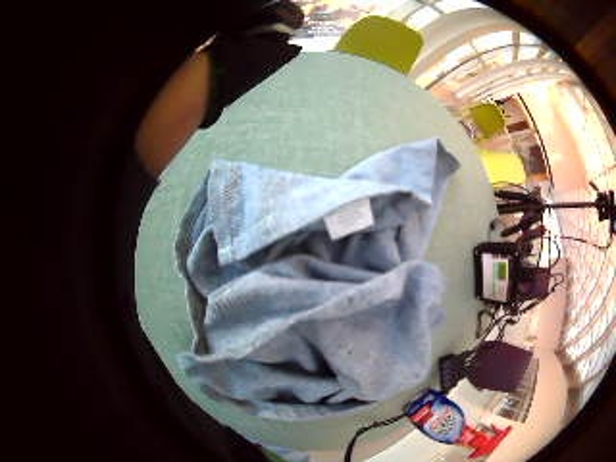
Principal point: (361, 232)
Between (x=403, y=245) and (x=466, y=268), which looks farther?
(x=466, y=268)

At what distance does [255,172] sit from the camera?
0.110 meters

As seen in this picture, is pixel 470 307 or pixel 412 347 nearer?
pixel 412 347

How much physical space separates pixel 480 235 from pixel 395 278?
1.068 ft

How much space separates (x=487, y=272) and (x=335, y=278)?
0.316m

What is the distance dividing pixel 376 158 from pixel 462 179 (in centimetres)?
22.7

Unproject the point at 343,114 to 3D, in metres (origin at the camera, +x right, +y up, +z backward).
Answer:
(-0.024, 0.161, -0.174)

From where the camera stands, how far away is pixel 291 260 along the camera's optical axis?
0.113m

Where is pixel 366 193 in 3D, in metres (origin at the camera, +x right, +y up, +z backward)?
(0.004, 0.028, -0.110)

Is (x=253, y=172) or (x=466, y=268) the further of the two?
(x=466, y=268)

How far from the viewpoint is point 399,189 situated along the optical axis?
0.383ft

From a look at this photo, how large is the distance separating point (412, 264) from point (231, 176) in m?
0.171

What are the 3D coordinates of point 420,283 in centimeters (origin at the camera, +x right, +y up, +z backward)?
(4.6, -4.0, -11.4)

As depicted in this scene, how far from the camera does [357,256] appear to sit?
0.498 feet

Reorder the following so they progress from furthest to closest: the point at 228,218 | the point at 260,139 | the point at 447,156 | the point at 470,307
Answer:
the point at 470,307 > the point at 447,156 > the point at 260,139 > the point at 228,218

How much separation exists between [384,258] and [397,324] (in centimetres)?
6.5

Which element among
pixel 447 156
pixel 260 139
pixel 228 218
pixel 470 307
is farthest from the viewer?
pixel 470 307

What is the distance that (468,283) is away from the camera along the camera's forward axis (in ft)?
0.870

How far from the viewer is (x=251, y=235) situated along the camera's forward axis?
0.095m

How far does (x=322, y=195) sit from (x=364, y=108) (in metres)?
0.179

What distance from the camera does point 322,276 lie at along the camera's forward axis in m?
0.125

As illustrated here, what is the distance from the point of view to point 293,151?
0.145 meters

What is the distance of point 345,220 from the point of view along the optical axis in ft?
0.444
